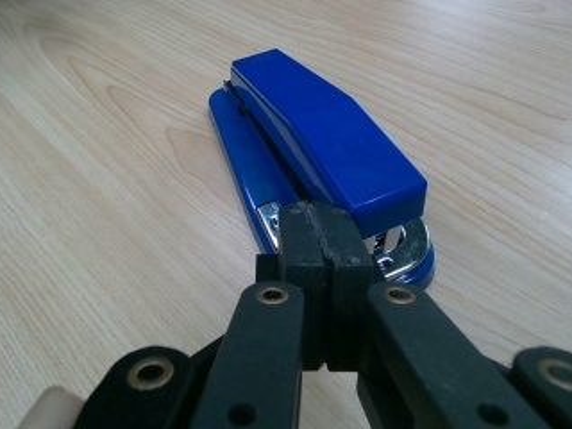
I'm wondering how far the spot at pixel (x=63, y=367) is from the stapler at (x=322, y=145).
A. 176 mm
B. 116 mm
B.
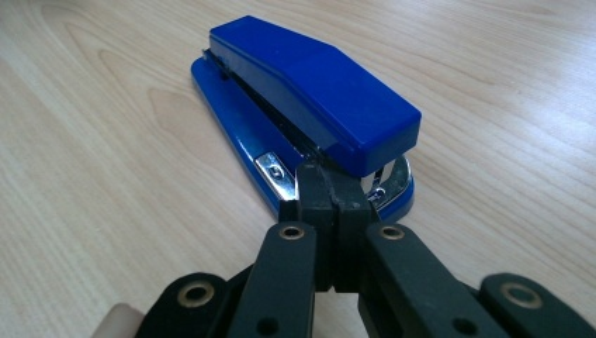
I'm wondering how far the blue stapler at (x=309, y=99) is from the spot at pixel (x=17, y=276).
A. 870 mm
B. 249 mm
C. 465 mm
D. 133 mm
D.
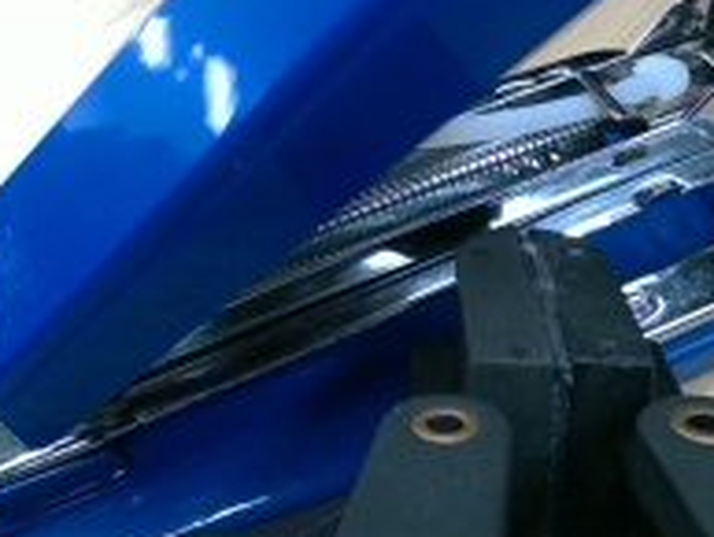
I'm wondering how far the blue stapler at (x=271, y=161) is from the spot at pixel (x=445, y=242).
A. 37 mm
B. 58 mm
A.
